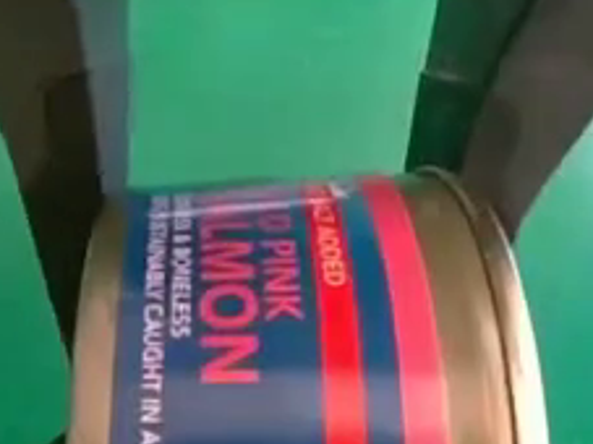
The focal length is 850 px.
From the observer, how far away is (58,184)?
4.19 inches

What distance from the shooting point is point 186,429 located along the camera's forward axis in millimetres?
78

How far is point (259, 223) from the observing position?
0.313 feet

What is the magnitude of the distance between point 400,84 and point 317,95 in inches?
1.39

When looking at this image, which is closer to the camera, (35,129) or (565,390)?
(35,129)

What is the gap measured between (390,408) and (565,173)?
0.24m

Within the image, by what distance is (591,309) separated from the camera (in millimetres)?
281

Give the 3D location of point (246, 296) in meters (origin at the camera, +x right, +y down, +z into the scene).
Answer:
(-0.005, 0.008, 0.086)

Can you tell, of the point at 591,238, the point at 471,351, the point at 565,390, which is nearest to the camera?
the point at 471,351

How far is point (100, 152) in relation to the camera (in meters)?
0.11

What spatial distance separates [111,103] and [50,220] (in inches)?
0.72

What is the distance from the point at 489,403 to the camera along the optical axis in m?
0.08

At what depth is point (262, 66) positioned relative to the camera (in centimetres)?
26.0

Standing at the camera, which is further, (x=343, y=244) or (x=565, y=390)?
(x=565, y=390)

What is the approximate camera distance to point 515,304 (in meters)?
0.09

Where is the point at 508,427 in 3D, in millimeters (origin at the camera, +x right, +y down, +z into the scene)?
(20, 20, 81)

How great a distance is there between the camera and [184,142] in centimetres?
23.1

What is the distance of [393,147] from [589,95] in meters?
0.16

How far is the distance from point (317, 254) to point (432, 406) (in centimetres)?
2.0

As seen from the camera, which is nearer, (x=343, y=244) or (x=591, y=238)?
(x=343, y=244)

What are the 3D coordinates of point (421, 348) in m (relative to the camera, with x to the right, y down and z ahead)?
(0.012, 0.012, 0.084)

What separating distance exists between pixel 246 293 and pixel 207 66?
6.75 inches

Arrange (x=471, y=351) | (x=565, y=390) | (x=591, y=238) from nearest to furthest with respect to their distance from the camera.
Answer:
(x=471, y=351) → (x=565, y=390) → (x=591, y=238)
